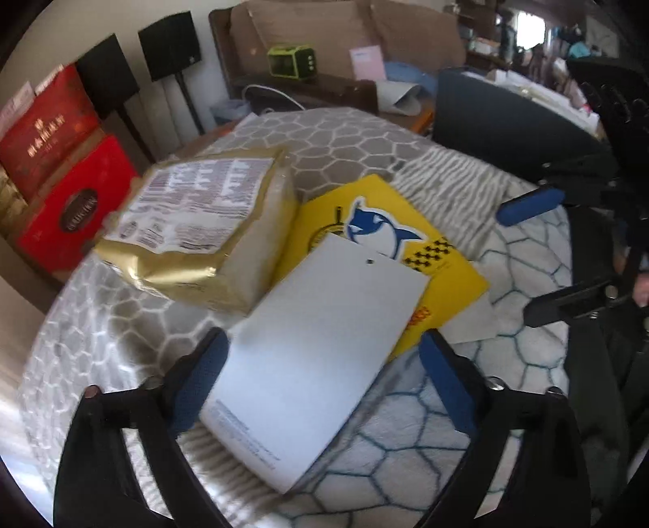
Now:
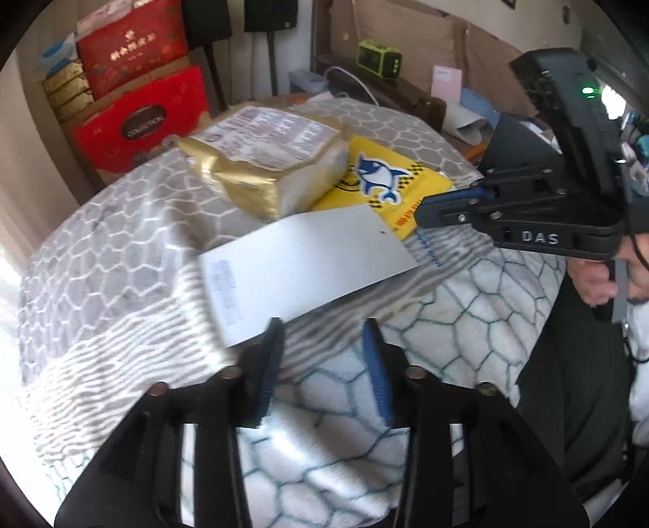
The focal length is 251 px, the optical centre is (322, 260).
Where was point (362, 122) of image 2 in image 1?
[290, 133]
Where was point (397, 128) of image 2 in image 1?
[331, 128]
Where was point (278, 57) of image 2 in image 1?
[194, 95]
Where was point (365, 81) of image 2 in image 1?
[284, 88]
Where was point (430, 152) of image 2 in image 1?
[376, 141]
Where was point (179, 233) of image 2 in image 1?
[127, 348]
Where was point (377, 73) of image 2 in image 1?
[294, 77]
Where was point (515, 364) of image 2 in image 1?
[555, 363]
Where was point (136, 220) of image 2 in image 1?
[88, 336]
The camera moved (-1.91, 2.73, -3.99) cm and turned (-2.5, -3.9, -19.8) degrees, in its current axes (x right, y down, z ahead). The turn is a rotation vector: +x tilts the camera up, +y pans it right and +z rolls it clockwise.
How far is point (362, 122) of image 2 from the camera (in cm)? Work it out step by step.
Same point in image 1: (290, 133)
Lens distortion: too large to triangulate
Depth by eye ≈ 29.2 cm
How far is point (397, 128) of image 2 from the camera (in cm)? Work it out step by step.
Same point in image 1: (331, 128)
Lens distortion: too large to triangulate
Depth by eye ≈ 28.5 cm
